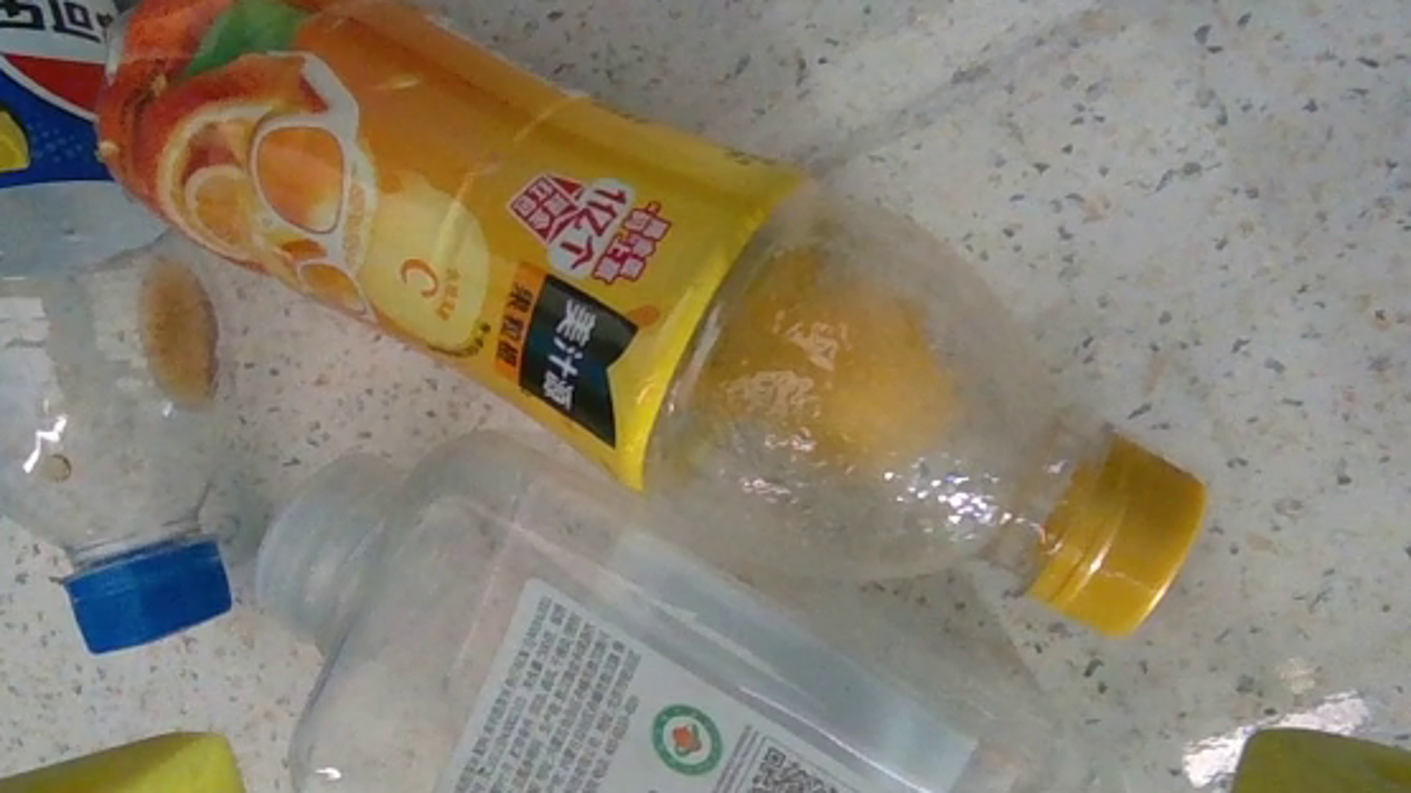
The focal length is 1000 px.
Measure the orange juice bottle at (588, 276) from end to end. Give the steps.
Actual size: about 20.2 cm
Opposite edges: (118, 41), (1176, 570)
Size in the image = sqrt((1176 - 118)^2 + (570 - 41)^2) = 1183 px
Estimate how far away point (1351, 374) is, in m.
0.179
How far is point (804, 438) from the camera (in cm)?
15.3
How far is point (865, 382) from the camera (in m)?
0.150
